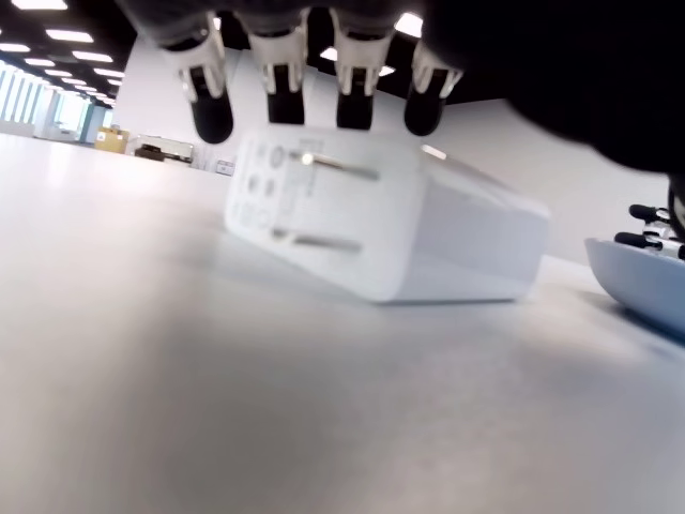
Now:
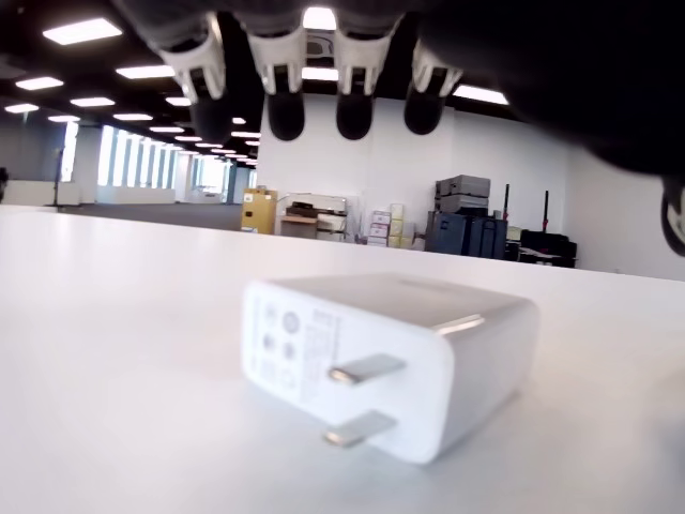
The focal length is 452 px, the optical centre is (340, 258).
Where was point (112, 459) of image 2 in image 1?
[109, 266]
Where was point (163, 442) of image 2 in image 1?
[153, 256]
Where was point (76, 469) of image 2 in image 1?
[70, 274]
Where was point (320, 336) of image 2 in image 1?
[305, 168]
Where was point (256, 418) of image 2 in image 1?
[229, 249]
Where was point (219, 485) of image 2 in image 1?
[234, 285]
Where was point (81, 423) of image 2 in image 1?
[56, 243]
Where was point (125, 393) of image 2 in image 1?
[88, 226]
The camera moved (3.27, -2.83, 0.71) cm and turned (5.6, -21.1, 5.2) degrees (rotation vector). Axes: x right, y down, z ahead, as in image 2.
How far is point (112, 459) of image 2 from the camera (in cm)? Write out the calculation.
Match in image 1: (109, 266)
Lens distortion: too large to triangulate
Depth ≈ 7.0 cm
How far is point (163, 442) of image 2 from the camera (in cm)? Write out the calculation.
Match in image 1: (153, 256)
Lens distortion: too large to triangulate
Depth ≈ 8.1 cm
